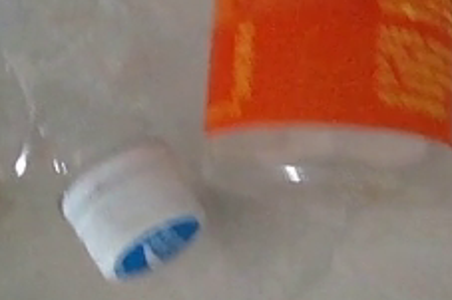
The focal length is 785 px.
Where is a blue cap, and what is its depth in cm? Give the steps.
Location: (132, 225)
Opposite edges: (81, 242), (186, 181)
Apparent size = √((186 − 81)² + (242 − 181)²) = 121 px
Actual size ≈ 3.0 cm
Depth = focal length × actual size / apparent size = 785 × 3.0 / 121 = 19.5 cm
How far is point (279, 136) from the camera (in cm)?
15.9
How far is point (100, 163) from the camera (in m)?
0.19
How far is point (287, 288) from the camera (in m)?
0.22
